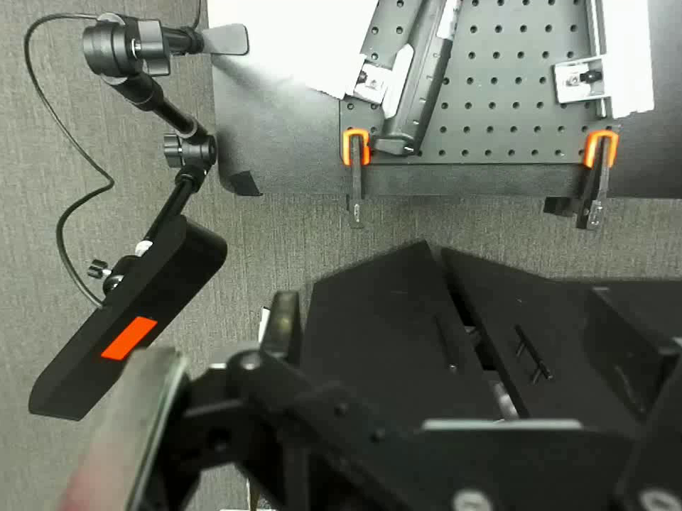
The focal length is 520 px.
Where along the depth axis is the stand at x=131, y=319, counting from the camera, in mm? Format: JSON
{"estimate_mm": 357}
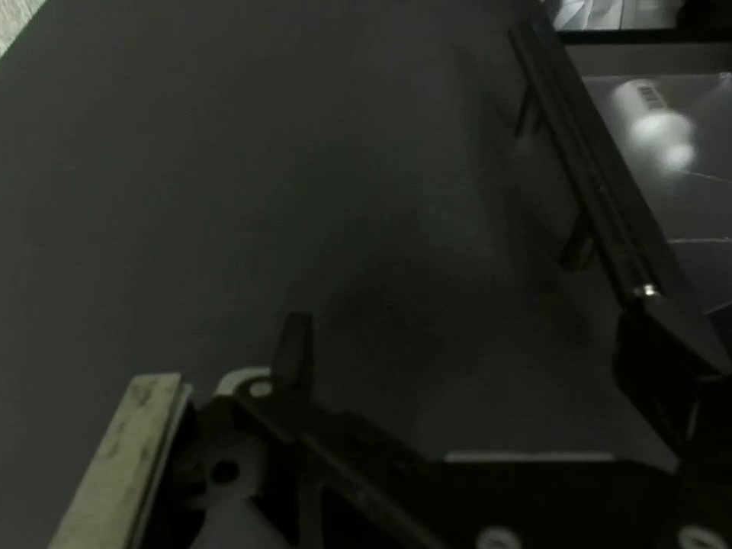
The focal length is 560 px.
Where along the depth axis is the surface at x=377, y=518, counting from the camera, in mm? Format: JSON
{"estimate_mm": 78}
